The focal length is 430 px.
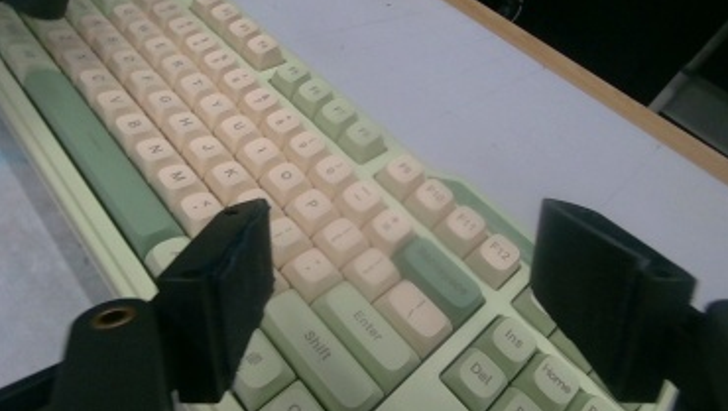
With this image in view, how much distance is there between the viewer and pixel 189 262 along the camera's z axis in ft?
0.241

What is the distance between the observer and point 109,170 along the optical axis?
17.3cm

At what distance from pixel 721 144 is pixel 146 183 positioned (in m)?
1.687

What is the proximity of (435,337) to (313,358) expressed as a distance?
4.5cm

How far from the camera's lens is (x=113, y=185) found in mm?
168

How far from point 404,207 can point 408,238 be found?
2.0 centimetres

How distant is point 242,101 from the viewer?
0.214m

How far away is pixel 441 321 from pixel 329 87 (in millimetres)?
133

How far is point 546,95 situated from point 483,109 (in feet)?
0.246

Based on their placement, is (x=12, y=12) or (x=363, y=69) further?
(x=363, y=69)

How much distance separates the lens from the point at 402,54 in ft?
1.156

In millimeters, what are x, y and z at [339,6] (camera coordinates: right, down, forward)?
(-22, -176, 383)

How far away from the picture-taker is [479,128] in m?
0.305

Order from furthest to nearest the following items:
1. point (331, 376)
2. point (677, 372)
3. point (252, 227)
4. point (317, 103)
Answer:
point (317, 103)
point (331, 376)
point (252, 227)
point (677, 372)

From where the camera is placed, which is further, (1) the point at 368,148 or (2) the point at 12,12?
(2) the point at 12,12

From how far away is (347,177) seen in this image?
0.190 meters

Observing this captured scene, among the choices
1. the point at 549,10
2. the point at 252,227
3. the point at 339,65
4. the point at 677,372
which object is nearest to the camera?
the point at 677,372

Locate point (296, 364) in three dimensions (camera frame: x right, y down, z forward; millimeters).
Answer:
(-22, 52, 139)

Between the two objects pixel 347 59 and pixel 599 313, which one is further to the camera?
pixel 347 59

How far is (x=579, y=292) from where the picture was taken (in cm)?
8.6

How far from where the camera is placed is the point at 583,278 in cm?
8.5

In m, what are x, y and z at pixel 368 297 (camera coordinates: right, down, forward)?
(0.002, 0.035, 0.161)

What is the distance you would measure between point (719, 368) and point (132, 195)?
18.0 cm
